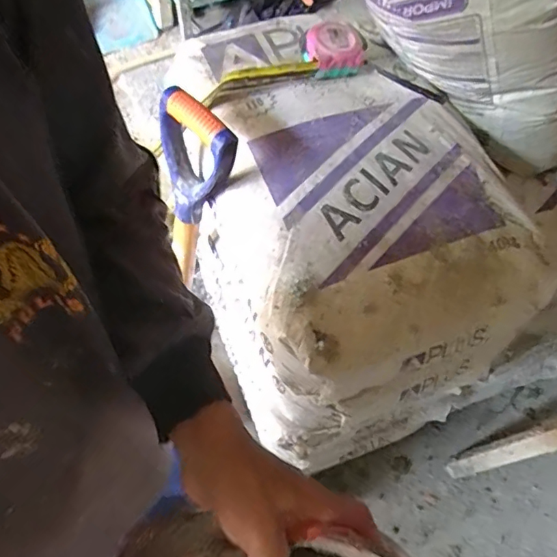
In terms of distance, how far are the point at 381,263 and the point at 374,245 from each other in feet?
0.077

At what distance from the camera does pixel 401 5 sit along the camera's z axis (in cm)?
61.9

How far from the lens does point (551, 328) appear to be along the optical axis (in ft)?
3.294

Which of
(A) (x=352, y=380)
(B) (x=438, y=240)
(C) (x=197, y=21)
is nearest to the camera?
(A) (x=352, y=380)

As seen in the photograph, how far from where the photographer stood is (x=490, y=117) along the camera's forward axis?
2.519 ft

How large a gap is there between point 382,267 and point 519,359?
0.588m

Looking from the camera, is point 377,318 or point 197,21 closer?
point 377,318

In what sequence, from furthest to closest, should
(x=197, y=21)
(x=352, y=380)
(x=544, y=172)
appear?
(x=197, y=21) → (x=544, y=172) → (x=352, y=380)

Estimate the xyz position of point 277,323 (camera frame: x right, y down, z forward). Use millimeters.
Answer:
(-1, 52, 601)

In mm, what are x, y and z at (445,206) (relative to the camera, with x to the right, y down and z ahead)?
(219, -93, 678)

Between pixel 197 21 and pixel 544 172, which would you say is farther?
pixel 197 21

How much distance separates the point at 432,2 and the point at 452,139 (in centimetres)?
18.9

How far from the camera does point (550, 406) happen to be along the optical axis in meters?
1.469

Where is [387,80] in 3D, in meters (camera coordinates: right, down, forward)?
(0.152, -0.276, 0.728)

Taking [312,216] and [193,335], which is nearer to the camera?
[193,335]

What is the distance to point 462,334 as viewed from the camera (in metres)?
0.647

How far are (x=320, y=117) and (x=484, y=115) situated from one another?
0.258 metres

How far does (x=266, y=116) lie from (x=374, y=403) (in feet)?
1.379

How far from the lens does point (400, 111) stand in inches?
28.53

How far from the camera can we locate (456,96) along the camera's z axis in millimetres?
754

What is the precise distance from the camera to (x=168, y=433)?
356mm

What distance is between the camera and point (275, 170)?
65.8 cm

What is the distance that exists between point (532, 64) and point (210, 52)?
0.434 metres
